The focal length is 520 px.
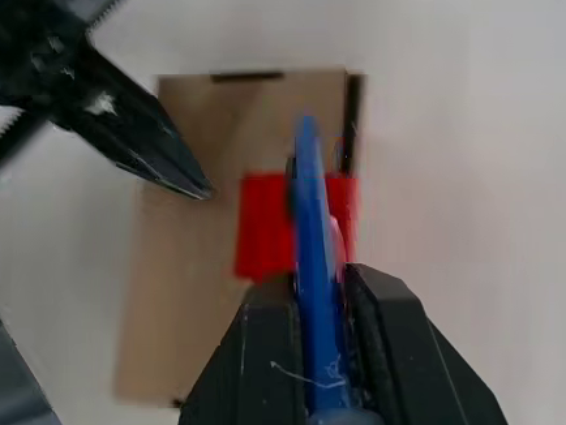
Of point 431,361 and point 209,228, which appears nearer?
point 431,361

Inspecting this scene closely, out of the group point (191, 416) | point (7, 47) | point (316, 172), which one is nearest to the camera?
point (191, 416)

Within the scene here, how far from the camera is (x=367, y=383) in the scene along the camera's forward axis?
0.066m

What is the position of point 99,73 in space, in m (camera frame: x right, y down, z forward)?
(-0.068, -0.052, 0.196)

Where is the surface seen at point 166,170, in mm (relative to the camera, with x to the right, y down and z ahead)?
(-43, -16, 193)

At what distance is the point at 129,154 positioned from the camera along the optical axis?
192 millimetres

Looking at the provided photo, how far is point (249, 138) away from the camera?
8.11 inches

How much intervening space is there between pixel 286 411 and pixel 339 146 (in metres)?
0.145

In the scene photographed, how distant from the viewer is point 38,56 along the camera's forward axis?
0.178 meters

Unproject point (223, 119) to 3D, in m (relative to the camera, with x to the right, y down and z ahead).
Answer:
(-0.024, -0.038, 0.212)

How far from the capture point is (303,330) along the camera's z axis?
0.237ft

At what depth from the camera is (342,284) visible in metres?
0.083

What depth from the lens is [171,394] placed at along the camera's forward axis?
19.2 cm

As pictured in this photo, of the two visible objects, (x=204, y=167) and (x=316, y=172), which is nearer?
(x=316, y=172)

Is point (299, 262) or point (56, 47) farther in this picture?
point (56, 47)

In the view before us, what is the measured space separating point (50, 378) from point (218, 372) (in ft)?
0.802

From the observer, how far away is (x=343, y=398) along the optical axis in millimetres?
64

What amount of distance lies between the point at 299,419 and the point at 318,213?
0.042 meters

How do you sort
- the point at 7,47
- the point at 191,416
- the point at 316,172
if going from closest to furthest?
the point at 191,416
the point at 316,172
the point at 7,47

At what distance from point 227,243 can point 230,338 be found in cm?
12.9

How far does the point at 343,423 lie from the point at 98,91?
0.172m

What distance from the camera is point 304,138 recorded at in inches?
4.58

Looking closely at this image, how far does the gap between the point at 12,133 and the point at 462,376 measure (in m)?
0.190
